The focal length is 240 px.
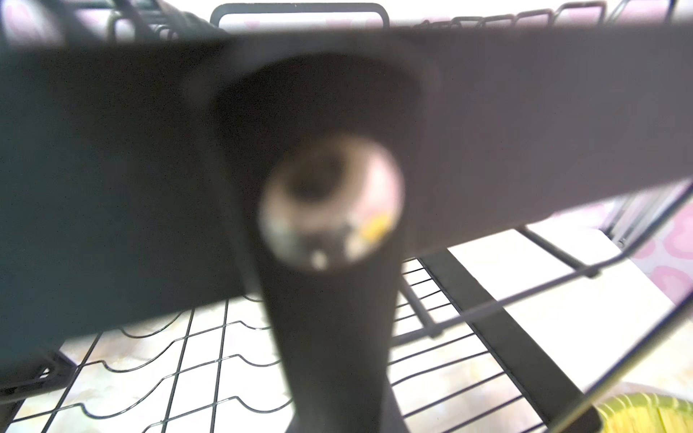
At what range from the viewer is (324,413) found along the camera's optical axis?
61mm

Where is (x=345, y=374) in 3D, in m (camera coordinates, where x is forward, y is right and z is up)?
(0.057, 0.000, -0.035)

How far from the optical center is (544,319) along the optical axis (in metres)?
0.27

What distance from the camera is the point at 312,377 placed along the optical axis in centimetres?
5.5

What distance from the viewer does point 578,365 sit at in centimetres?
23.5

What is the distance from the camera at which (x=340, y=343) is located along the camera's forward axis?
2.13 inches

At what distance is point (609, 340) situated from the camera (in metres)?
0.25

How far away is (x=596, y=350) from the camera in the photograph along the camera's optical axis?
245mm

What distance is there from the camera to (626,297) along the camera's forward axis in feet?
0.95

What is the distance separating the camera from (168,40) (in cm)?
3.1
